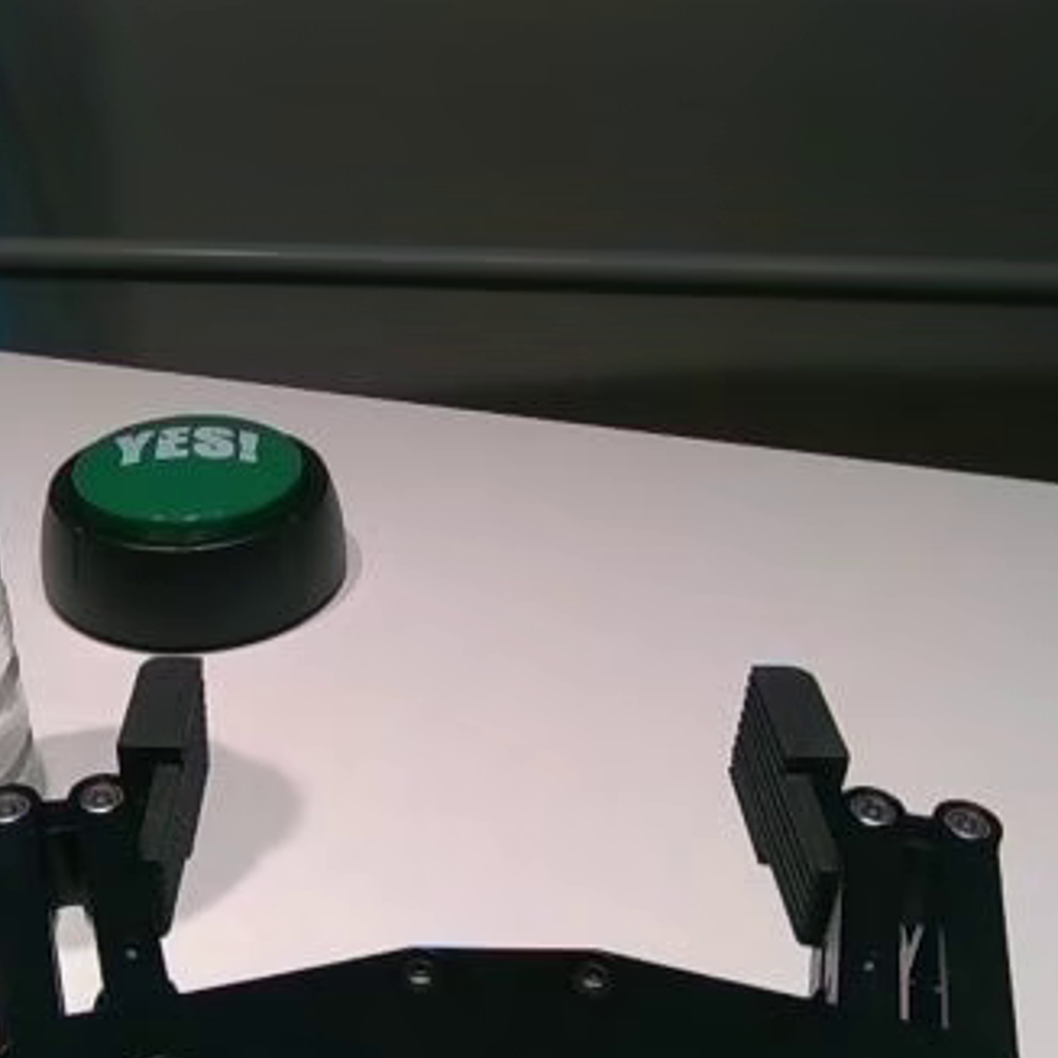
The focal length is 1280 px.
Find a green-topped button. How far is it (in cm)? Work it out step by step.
Pixel: (192, 525)
Opposite edges: (43, 532), (341, 532)
Size in the image = 341 - 43 = 298 px
True size ≈ 8.1 cm
Depth = focal length * true size / size in the image = 1280 * 8.1 / 298 = 34.8 cm
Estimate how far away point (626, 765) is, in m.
0.302
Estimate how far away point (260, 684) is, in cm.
33.0
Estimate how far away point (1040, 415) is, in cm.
95.1
